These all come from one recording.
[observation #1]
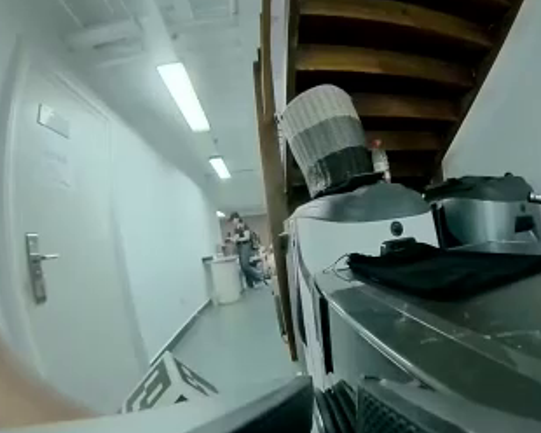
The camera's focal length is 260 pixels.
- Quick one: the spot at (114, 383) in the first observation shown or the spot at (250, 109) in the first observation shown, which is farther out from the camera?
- The spot at (250, 109) in the first observation shown
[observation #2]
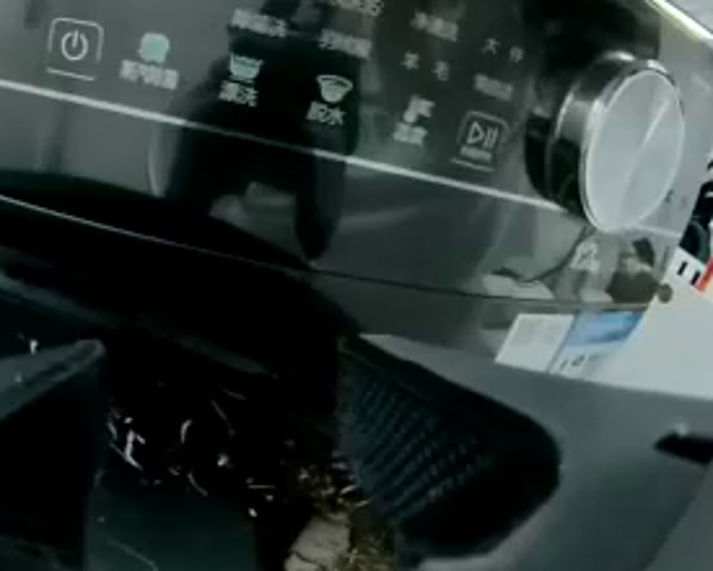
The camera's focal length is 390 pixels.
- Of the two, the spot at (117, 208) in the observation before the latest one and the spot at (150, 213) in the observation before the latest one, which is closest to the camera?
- The spot at (117, 208) in the observation before the latest one
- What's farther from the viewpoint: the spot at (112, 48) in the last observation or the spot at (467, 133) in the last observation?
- The spot at (467, 133) in the last observation
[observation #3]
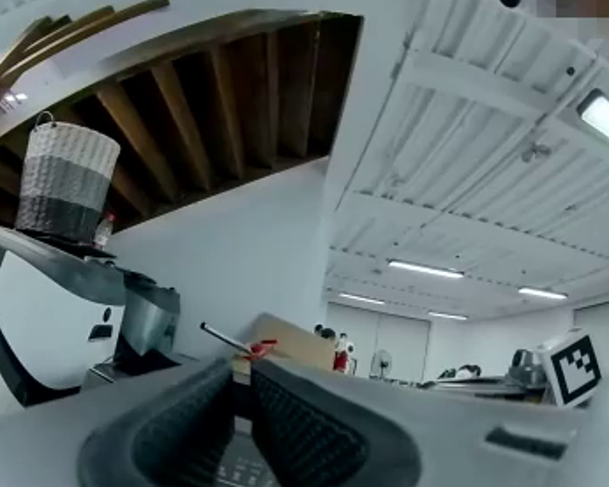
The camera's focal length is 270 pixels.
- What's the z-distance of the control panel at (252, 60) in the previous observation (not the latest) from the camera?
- 0.10 m
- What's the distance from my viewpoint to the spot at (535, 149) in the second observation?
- 0.14 m
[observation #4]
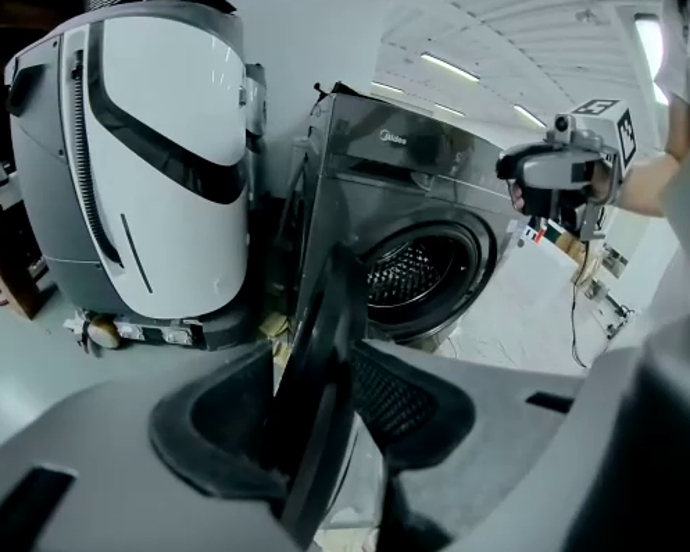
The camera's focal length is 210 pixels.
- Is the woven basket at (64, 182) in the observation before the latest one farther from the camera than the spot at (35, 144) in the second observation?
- Yep
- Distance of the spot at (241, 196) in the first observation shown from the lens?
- 4.32 m
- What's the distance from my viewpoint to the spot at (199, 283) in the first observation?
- 3.94 m
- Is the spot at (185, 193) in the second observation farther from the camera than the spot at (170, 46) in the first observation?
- Nope
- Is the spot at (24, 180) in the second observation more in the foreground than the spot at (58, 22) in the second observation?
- Nope
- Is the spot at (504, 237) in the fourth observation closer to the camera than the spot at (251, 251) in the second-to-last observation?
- Yep
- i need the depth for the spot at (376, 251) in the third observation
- 4.53 m
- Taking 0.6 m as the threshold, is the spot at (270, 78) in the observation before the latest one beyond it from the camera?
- Yep
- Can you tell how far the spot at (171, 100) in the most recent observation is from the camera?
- 0.23 m
